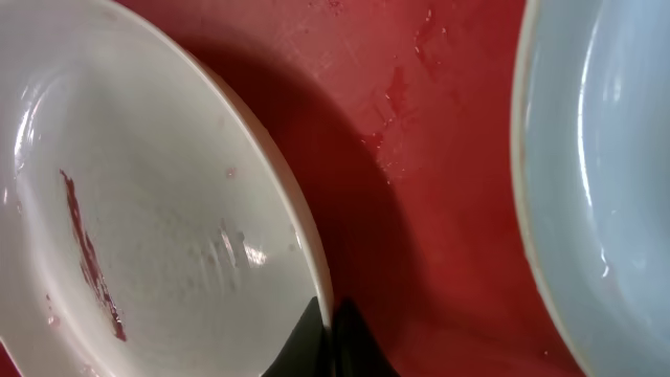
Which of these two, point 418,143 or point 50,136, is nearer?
point 418,143

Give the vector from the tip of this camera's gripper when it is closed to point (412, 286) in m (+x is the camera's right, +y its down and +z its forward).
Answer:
(0.023, -0.006, 0.003)

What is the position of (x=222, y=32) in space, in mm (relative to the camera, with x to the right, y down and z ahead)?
(-33, -47, 103)

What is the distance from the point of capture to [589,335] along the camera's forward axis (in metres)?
0.079

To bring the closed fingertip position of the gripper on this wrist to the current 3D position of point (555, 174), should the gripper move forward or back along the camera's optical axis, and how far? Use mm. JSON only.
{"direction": "back", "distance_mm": 26}

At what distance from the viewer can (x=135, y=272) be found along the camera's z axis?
131mm

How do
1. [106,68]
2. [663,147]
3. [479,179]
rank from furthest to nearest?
[106,68], [479,179], [663,147]

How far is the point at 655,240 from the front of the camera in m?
0.064

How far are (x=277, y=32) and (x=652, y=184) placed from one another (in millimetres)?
93

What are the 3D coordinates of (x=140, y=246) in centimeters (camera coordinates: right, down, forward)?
(-7.1, 2.2, 12.6)

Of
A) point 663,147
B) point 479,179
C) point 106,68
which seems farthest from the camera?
point 106,68

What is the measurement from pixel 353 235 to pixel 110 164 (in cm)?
9.2

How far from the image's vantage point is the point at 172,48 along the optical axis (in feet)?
0.325

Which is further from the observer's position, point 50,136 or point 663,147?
point 50,136

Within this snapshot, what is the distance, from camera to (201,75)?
98mm

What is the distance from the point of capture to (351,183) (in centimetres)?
9.8

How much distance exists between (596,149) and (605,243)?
19mm

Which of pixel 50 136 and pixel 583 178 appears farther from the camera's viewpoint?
pixel 50 136

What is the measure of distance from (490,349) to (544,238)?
1.56 inches

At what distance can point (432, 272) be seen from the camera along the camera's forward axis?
0.309 feet

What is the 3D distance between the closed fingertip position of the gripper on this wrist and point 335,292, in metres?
0.013

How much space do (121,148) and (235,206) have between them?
4.9cm

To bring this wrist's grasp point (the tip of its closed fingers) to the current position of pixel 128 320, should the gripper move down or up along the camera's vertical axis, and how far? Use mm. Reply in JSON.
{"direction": "down", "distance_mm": 21}

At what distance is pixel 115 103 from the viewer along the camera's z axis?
0.114 metres

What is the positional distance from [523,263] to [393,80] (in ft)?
0.187

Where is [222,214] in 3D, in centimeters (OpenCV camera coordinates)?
(-3.5, 0.9, 10.7)

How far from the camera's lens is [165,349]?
133 mm
